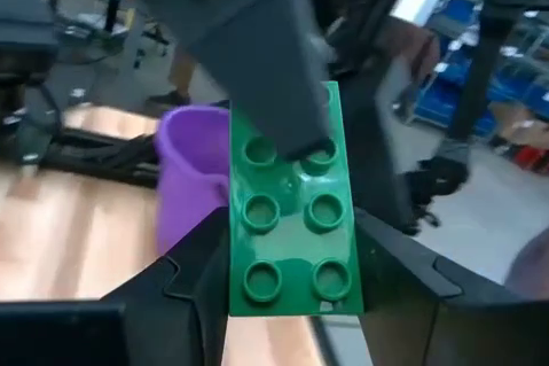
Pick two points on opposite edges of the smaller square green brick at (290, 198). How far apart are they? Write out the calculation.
True size ~ 3.0 cm
Edges: (230, 200), (349, 197)
Size in the image = sqrt((349 - 230)**2 + (200 - 197)**2) = 119 px
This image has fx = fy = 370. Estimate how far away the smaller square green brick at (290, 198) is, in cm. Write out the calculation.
Depth = focal length * true size / size in the image = 370 * 3.0 / 119 = 9.3 cm
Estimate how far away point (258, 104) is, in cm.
8.1
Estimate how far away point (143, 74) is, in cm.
268.0
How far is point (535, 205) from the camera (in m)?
4.05
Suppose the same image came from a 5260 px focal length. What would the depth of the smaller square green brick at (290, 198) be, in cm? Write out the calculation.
Depth = focal length * true size / size in the image = 5260 * 3.0 / 119 = 132.6 cm
